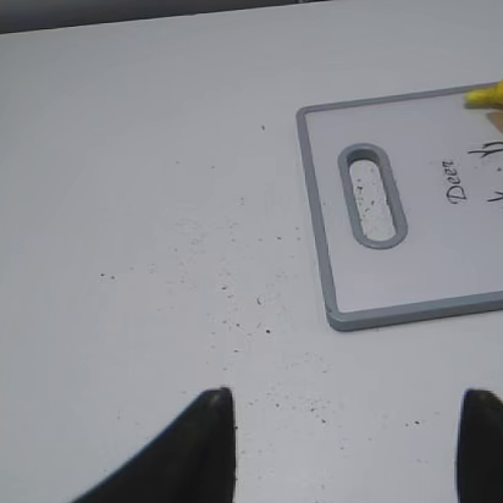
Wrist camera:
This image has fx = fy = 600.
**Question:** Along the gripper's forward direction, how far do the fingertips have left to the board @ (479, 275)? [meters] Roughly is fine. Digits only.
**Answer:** 0.28

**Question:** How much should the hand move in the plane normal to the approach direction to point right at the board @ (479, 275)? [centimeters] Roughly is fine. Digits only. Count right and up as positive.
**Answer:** (9, -7)

